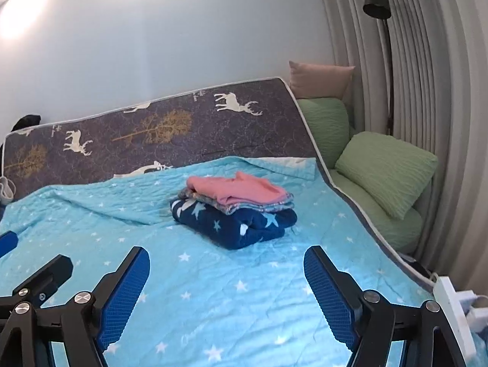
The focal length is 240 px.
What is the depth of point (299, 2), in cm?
117.0
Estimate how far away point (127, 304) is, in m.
0.09
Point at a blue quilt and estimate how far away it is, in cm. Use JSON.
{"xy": [226, 332], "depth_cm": 32.1}
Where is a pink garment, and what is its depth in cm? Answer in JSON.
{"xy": [243, 187], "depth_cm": 56.6}
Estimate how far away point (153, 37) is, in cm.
120.6
